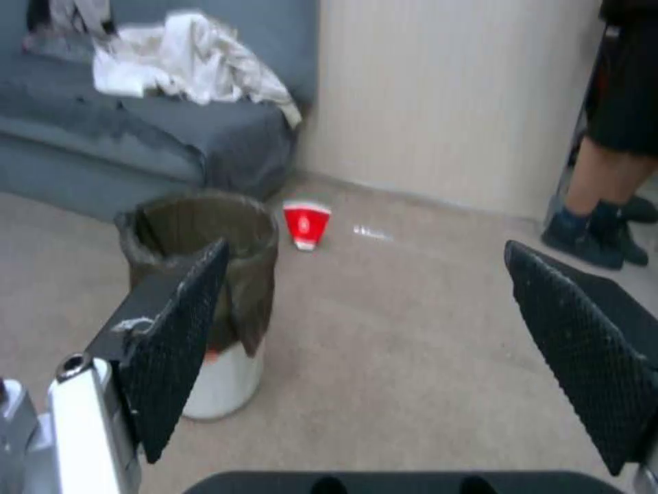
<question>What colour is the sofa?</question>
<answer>Dark blue-grey</answer>
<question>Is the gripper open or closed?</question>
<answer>The gripper is open.</answer>
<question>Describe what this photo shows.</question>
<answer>A gripper's two dark, textured fingers frame a view of a room with a pale floor. A bin with a dark liner stands near the left finger, with a small red and white container on the floor behind it. In the background there is a sofa with a crumpled pale cloth on it, a light-coloured wall or panel, and the legs of a person in dark shoes on the right.</answer>
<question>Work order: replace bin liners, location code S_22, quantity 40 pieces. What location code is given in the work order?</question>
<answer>The location code is S_22.</answer>
<question>Camera-to-trash can at (248, 296) range?</question>
<answer>Looks like 52.4 cm.</answer>
